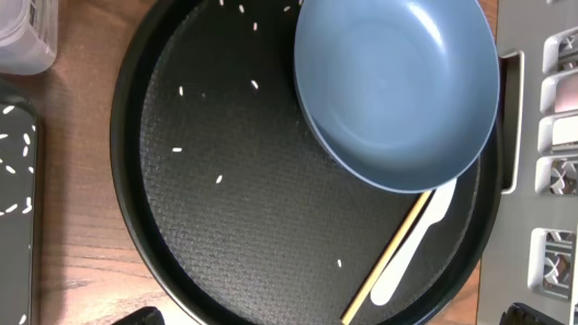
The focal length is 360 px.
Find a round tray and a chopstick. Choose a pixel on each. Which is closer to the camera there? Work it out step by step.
Round tray: pixel (261, 230), depth ≈ 29.1 cm
Chopstick: pixel (373, 276), depth ≈ 33.3 cm
Depths: 29.1 < 33.3
Answer: round tray
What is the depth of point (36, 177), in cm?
22.7
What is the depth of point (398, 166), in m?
0.33
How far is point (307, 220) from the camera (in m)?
0.31
